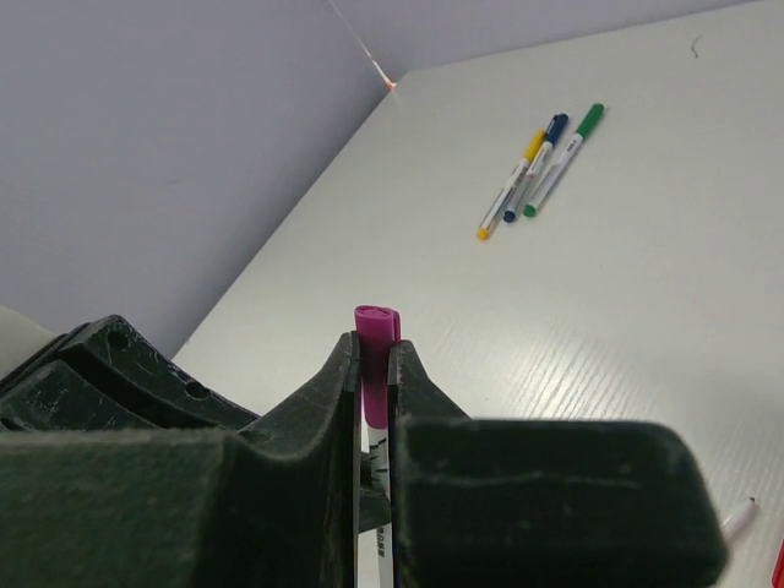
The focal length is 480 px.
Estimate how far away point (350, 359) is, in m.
0.125
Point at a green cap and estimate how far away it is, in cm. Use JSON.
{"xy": [586, 128], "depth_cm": 46.4}
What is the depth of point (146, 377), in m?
0.169
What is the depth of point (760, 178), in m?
0.336
